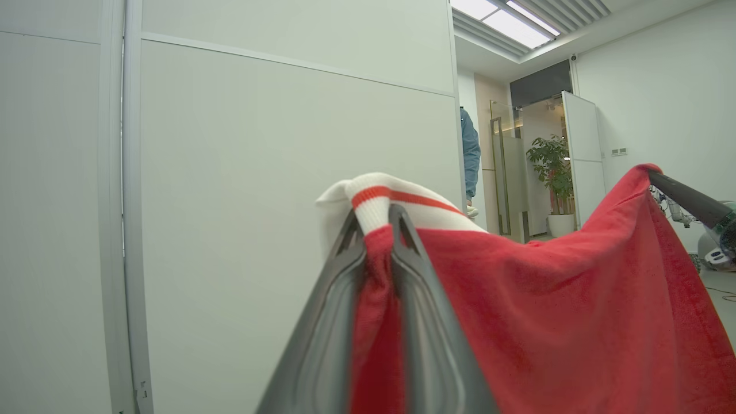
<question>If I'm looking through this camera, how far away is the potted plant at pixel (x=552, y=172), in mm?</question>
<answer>The depth is 4302mm.</answer>
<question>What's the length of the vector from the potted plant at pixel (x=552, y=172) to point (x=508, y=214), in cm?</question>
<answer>Just about 113.2cm.</answer>
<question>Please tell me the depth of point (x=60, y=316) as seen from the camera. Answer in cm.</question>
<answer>Depth: 46.9cm.</answer>
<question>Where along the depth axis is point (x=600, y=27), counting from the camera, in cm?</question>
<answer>Estimated at 282.4cm.</answer>
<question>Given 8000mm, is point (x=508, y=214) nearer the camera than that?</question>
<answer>yes</answer>
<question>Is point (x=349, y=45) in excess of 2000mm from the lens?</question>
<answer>no</answer>
